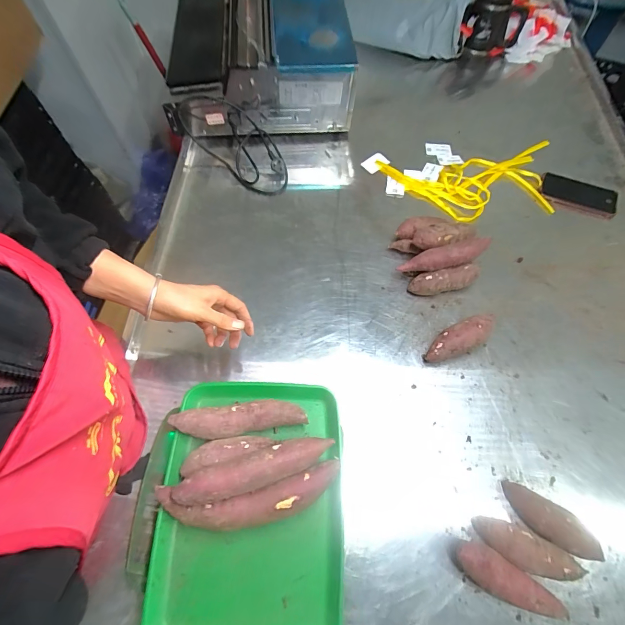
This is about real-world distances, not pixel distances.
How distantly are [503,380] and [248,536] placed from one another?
0.482m

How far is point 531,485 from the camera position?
0.534 metres

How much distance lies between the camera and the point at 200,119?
81.5cm

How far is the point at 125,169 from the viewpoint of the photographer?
1.286 metres

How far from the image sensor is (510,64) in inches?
41.18

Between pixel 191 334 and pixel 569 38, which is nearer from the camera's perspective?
pixel 191 334

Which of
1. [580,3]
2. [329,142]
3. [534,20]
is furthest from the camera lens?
[580,3]

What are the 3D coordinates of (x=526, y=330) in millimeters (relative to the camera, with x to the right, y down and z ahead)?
(411, 36, 660)

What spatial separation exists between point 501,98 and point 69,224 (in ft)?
4.304

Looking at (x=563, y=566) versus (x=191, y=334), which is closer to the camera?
(x=563, y=566)

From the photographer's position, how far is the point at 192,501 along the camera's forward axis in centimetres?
38.2

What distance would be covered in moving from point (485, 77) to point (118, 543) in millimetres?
1479

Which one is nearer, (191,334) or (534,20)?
(191,334)

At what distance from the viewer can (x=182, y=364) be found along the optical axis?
63.1cm

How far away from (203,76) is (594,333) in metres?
0.967

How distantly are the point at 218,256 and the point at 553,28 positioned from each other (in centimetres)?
117.4

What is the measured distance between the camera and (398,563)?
0.495m

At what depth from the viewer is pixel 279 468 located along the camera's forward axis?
0.391m

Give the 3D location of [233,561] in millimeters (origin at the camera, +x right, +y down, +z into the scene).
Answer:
(-95, 299, 411)

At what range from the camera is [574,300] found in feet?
2.249

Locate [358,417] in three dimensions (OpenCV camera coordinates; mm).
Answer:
(80, 182, 597)

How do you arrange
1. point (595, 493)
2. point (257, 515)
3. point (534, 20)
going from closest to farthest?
point (257, 515), point (595, 493), point (534, 20)

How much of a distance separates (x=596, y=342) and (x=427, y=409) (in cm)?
35.7
